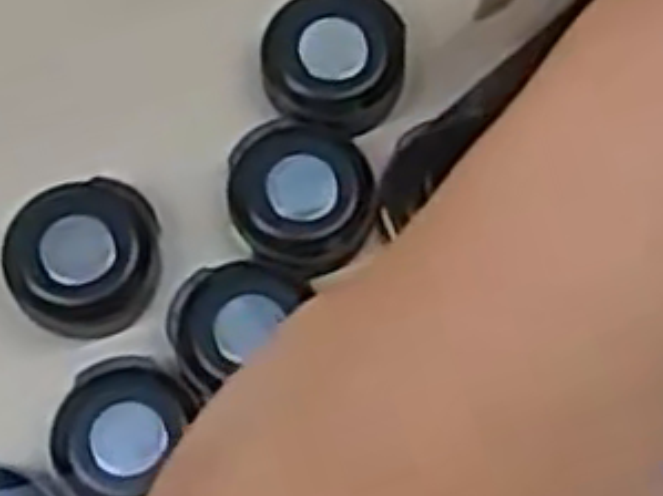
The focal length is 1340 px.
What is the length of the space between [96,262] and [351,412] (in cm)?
8.7

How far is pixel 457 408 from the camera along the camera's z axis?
182 mm

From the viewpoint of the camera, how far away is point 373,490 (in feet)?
0.62

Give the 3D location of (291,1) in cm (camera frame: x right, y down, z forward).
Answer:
(-0.8, -5.0, 27.9)

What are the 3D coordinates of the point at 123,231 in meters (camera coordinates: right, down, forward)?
(-0.040, -0.003, 0.264)

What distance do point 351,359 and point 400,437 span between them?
0.045 feet

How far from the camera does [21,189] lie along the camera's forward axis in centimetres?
28.6

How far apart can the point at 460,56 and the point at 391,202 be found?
0.04 metres

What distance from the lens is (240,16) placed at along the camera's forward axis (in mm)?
282

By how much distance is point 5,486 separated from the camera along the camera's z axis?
247mm

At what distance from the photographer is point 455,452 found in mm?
183

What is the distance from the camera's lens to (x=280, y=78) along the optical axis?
0.906ft

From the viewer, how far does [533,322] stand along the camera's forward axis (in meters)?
0.18

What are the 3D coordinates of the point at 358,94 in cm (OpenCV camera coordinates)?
(0.6, -3.1, 27.8)

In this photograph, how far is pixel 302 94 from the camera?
0.906 ft

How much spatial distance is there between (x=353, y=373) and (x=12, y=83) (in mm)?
127

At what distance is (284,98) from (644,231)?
0.11m
